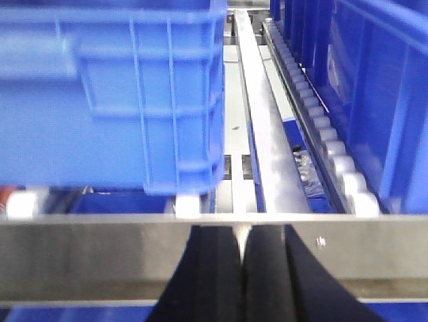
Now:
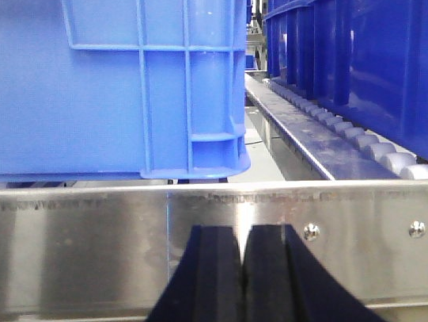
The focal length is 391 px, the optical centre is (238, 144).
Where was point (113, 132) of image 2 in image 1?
[124, 163]
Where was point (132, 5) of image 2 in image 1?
[134, 86]
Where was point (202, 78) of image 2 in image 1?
[186, 130]
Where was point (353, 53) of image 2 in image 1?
[328, 50]
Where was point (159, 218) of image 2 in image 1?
[154, 237]
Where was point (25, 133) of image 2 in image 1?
[63, 163]
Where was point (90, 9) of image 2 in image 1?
[104, 89]
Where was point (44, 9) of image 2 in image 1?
[72, 89]
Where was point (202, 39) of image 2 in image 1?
[185, 106]
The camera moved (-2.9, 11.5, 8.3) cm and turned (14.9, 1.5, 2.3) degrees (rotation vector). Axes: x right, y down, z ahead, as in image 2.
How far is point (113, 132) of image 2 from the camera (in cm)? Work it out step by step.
Match in image 1: (124, 163)
Lens distortion: small
Corrected for the turn = (124, 163) rotated by (-14.9, -1.5, -2.3) degrees = (110, 274)
Parallax in y = 274 - 132 = 142 px
Pixels from centre = 274 - 144 = 130 px
Depth = (focal length × move down - pixels from centre × move ahead) / parallax = (391 × 11.5 - 130 × 8.3) / 142 = (4496.5 - 1079) / 142 = 3417.5 / 142 = 24.1 cm
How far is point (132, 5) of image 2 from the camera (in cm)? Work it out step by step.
Match in image 1: (134, 86)
Lens distortion: small
Corrected for the turn = (134, 86) rotated by (-14.9, -1.5, -2.3) degrees = (123, 193)
Parallax in y = 193 - 5 = 188 px
Pixels from centre = 193 - 144 = 49 px
Depth = (focal length × move down - pixels from centre × move ahead) / parallax = (391 × 11.5 - 49 × 8.3) / 188 = (4496.5 - 406.7) / 188 = 4089.8 / 188 = 21.8 cm
